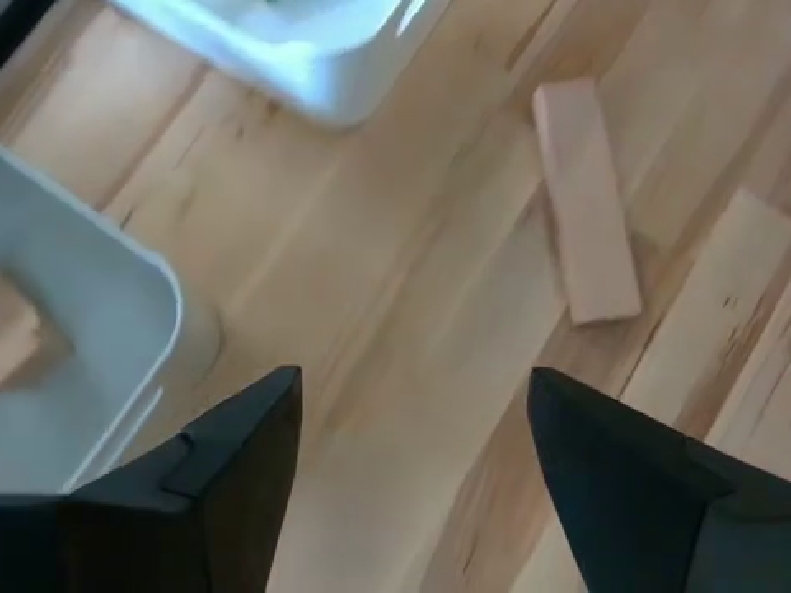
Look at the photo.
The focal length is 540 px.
**Question:** What is the maximum extent of the tan plank @ (x=590, y=231), in inches? Round it.
**Answer:** 5 inches

**Question:** Determine whether the tan plank @ (x=590, y=231) is narrower than 0.8 inches.
**Answer:** no

**Question:** Range to the tan plank @ (x=590, y=231), in inches? Round it.
**Answer:** 10 inches

